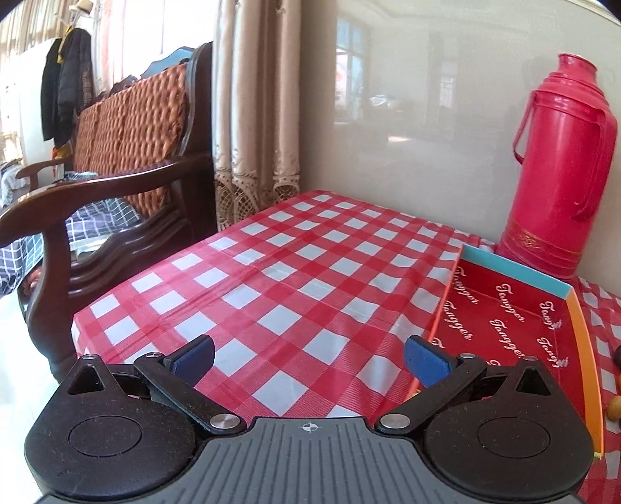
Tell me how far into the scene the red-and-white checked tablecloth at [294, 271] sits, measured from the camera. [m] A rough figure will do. 0.35
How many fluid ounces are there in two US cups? There are 16 US fluid ounces in two US cups.
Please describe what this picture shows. A black two-fingered gripper with blue pads faces a table covered in a checked cloth, on which stand a red flask and an open shallow box, with a curtain and a dark wooden seat with a brown tufted back to the left.
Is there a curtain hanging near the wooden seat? Yes, a light-coloured curtain hangs beside the wooden seat.
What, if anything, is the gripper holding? Nothing.
